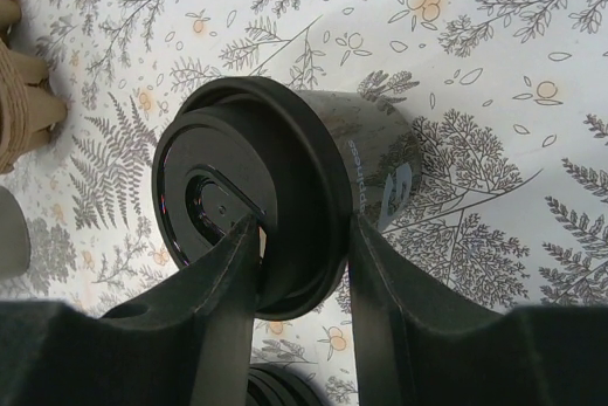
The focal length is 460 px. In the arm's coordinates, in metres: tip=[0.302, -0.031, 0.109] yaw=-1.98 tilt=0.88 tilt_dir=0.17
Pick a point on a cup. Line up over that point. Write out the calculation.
Cup: pixel (302, 159)
Going straight down, the gripper lands at: (304, 226)
Offset right in the picture ≈ 0.002 m
Offset up in the picture ≈ 0.023 m
Picture right, in the arm's axes = (cos(yaw), sin(yaw)) = (cos(-1.98), sin(-1.98)) = (-0.398, -0.917)
Picture up, in the arm's axes = (-sin(yaw), cos(yaw)) = (0.917, -0.398)
Move = offset right · picture right + offset up · picture up = 0.002 · (-0.398, -0.917) + 0.023 · (0.917, -0.398) = (0.020, -0.011) m
New position = tip + move = (0.302, -0.031) + (0.020, -0.011) = (0.322, -0.042) m
Distance to move = √(0.020² + (-0.011)²) = 0.023 m
Already lined up (within 0.02 m)? 0.023 ≥ 0.02, so no
